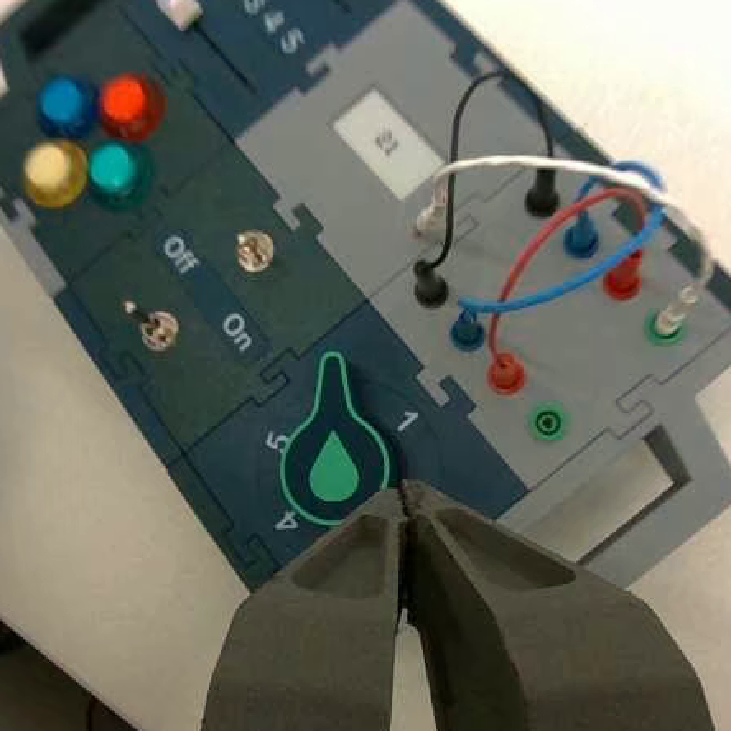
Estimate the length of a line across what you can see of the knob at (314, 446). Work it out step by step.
Real size: about 3.6 cm
Edge pixels: (279, 464), (365, 422)
Size in pixels = sqrt((365 - 279)^2 + (464 - 422)^2) = 96 px
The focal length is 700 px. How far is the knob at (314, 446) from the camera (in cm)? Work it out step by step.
Distance from the camera = focal length * real size / size in pixels = 700 * 3.6 / 96 = 26.2 cm
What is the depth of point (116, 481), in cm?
39.1
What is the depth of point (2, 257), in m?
0.433
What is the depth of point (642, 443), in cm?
29.3
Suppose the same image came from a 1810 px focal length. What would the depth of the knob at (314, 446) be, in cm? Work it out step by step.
Distance from the camera = focal length * real size / size in pixels = 1810 * 3.6 / 96 = 67.9 cm
